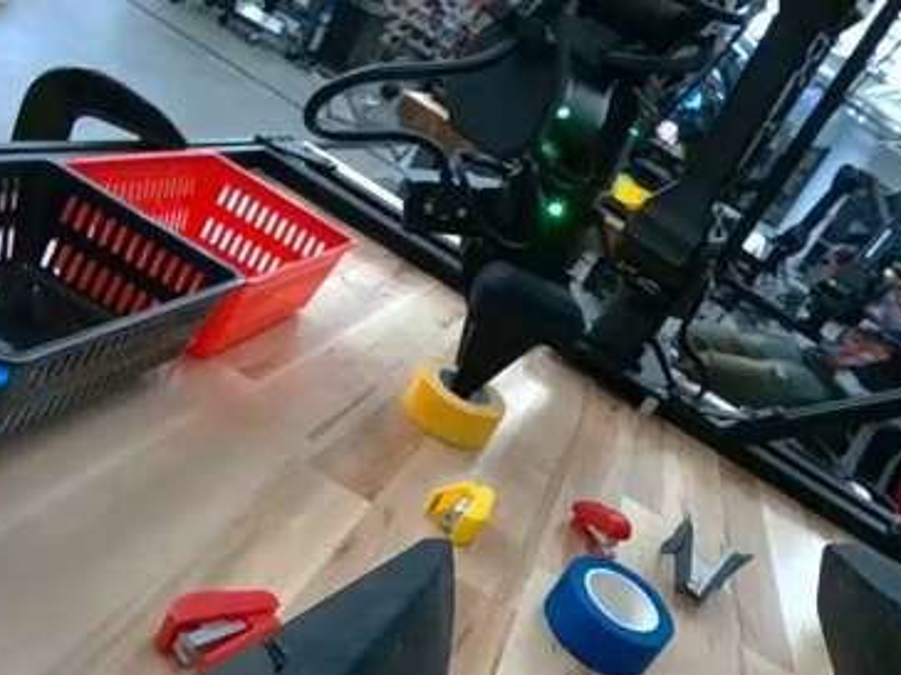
Operator: Panning which way, right or left, would be sensible if you want the black slotted basket at pixel (70, 288) centred in the shot?
Robot: left
Operator: Which side edge, right or left, could the black slotted basket at pixel (70, 288) reach only after the longer sideways trip?
Robot: right
